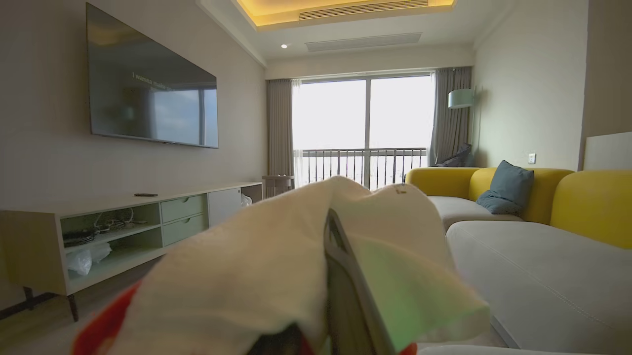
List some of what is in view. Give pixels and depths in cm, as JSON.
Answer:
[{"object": "low TV cabinet", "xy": [124, 222], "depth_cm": 135.6}]

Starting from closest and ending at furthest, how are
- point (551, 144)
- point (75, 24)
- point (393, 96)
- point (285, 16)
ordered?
point (75, 24) → point (551, 144) → point (285, 16) → point (393, 96)

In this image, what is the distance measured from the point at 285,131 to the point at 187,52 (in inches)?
66.45

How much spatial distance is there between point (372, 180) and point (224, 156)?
213.9 centimetres

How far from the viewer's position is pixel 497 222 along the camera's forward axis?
54.65 inches

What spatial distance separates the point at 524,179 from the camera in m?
1.484

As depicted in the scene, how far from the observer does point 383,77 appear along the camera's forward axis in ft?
11.750

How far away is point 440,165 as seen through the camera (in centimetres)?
317.5

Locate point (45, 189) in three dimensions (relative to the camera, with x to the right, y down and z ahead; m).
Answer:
(-1.375, 0.061, 1.195)

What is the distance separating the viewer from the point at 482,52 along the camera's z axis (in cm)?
288.6

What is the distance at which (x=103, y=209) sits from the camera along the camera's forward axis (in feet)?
3.655

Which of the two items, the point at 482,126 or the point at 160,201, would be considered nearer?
the point at 160,201

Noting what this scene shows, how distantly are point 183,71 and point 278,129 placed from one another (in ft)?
5.701

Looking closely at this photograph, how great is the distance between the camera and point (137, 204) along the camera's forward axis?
1.271 meters

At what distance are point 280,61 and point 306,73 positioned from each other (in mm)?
450

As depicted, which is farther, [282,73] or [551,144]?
[282,73]

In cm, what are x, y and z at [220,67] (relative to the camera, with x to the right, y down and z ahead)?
(-102.3, -118.2, 263.8)

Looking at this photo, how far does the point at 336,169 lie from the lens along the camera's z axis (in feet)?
12.495
